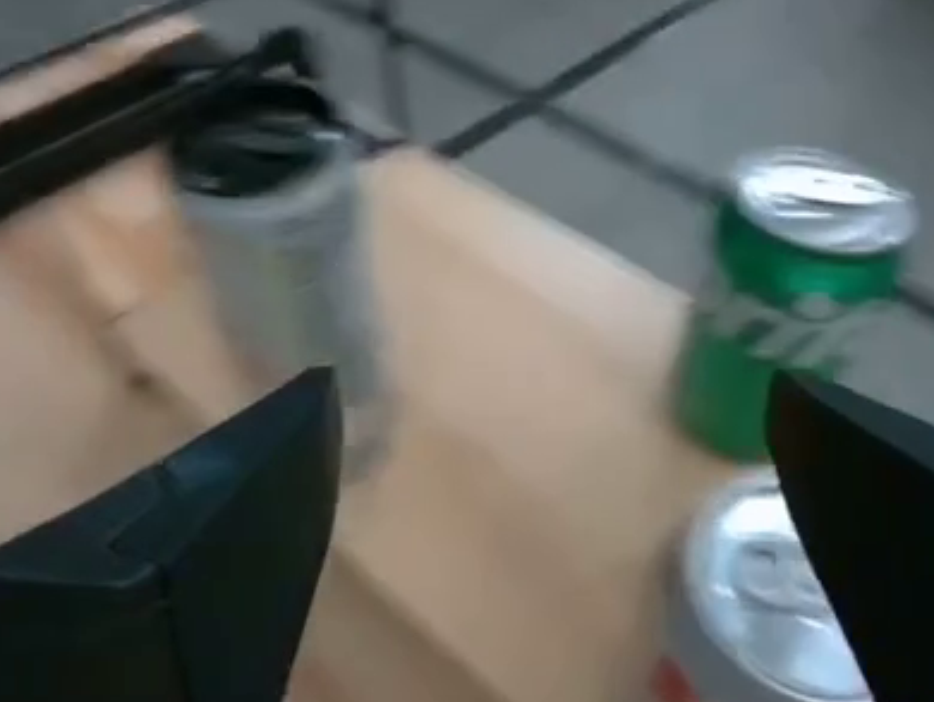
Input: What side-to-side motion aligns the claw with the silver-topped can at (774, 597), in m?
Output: 0.048 m to the right to line up with the silver-topped can at (774, 597).
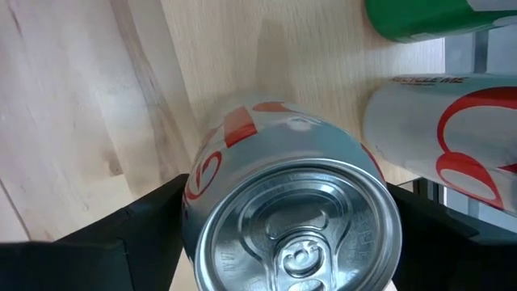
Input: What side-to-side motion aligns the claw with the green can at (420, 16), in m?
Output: 0.078 m to the right to line up with the green can at (420, 16).
